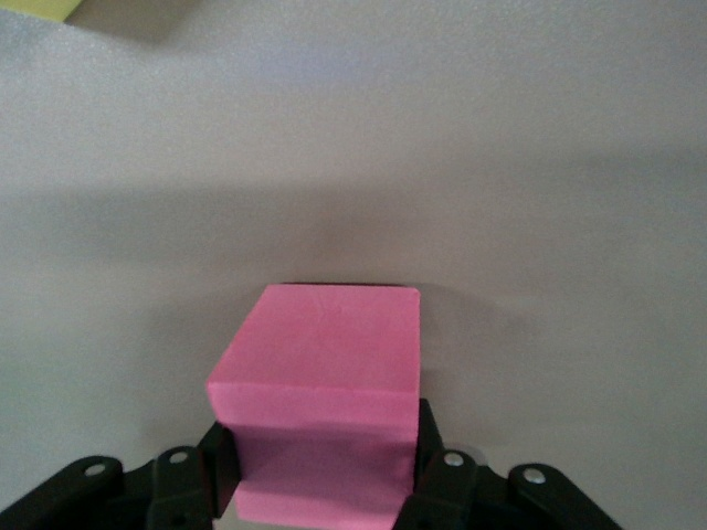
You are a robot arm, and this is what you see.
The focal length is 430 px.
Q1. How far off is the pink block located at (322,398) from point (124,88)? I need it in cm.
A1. 12.5cm

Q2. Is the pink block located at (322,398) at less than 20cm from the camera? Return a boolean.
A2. True

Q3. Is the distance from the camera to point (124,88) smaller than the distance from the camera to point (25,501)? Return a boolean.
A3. False

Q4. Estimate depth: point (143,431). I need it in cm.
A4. 20.8cm

